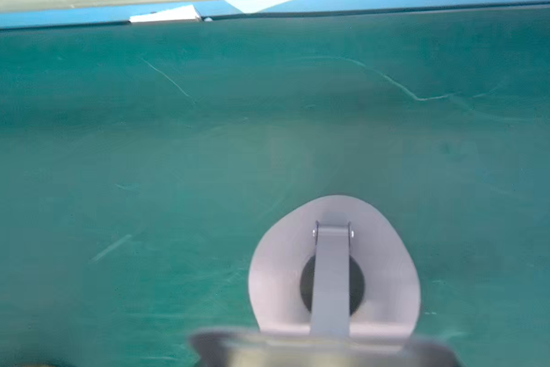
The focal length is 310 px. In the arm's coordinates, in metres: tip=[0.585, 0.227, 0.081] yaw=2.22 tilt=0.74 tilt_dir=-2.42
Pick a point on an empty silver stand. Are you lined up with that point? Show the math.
Empty silver stand: at (332, 267)
Spot straight below the gripper: (323, 328)
Gap right in the image ≈ 0.006 m
Gap up in the image ≈ 0.027 m
Image right, in the arm's axes = (cos(yaw), sin(yaw)) = (cos(2.22), sin(2.22)) = (-0.605, 0.797)
Image up, in the arm's axes = (-sin(yaw), cos(yaw)) = (-0.797, -0.605)
Move = gap right × image right + gap up × image up = 0.006 × (-0.605, 0.797) + 0.027 × (-0.797, -0.605) = (-0.025, -0.012) m
Target = tip + move = (0.585, 0.227) + (-0.025, -0.012) = (0.560, 0.215) m
Length of the move = √((-0.025)² + (-0.012)²) = 0.028 m
Lined up (within 0.02 m)? 0.028 ≥ 0.02, so no
